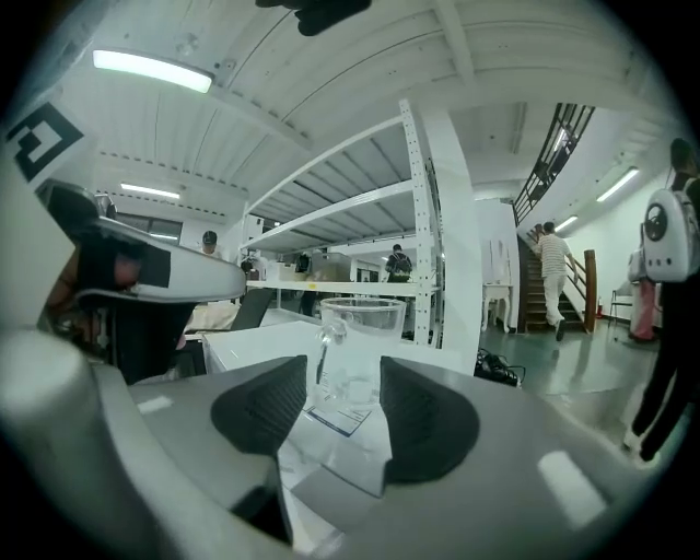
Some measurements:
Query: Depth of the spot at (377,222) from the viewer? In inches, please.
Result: The camera is 41.2 in from the spot at (377,222).
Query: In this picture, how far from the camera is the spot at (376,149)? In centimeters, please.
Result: It's about 85.6 cm away.
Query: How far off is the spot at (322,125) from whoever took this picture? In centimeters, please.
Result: Estimated at 151.3 cm.
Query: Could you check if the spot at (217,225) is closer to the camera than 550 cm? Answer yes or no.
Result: Yes
